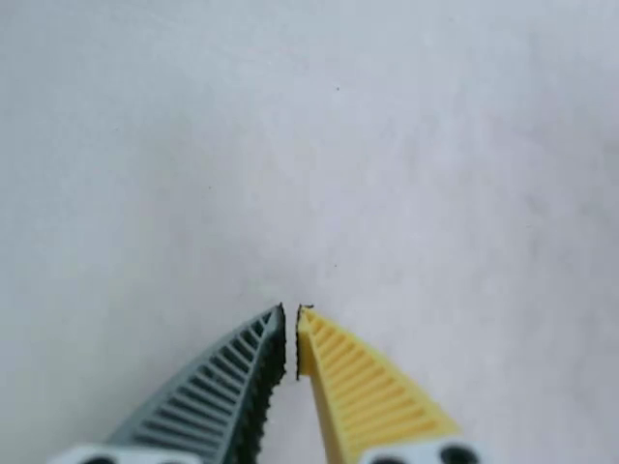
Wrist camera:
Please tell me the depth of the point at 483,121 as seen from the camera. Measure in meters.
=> 0.189 m.
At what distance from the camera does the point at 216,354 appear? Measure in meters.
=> 0.104 m.
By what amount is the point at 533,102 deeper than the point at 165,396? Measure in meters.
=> 0.101 m.
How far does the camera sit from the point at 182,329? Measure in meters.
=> 0.170 m.
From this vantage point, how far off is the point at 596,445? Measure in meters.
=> 0.143 m.
